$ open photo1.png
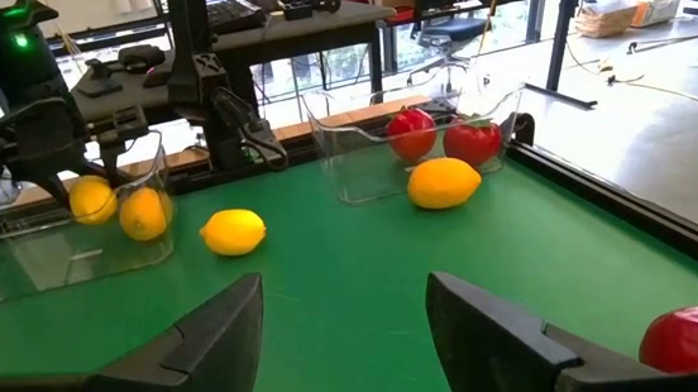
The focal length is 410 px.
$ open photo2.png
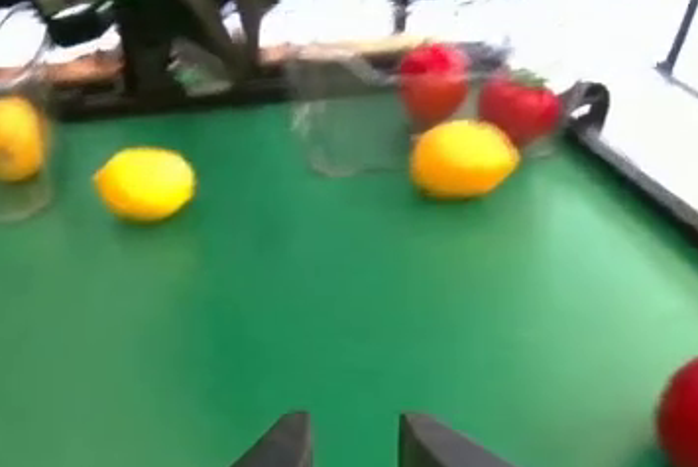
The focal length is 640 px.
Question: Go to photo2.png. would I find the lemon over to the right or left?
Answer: right

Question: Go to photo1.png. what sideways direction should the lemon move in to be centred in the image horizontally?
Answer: right

